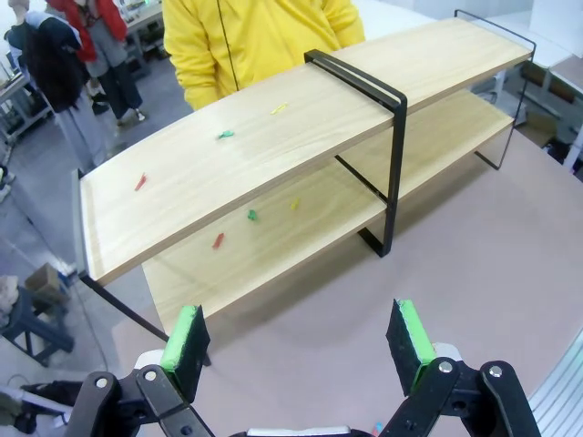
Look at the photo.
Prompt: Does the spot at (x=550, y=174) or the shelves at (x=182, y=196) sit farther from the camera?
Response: the spot at (x=550, y=174)

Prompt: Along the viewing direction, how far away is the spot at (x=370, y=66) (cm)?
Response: approximately 45.5cm

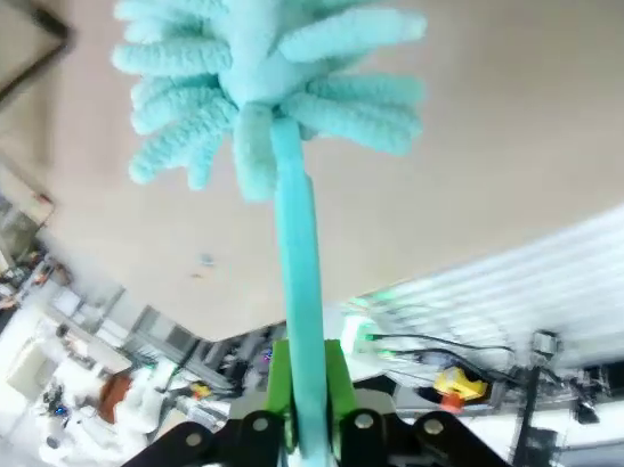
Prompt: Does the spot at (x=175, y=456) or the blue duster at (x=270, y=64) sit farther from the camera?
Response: the blue duster at (x=270, y=64)

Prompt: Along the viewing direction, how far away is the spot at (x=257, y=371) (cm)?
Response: approximately 241.1cm

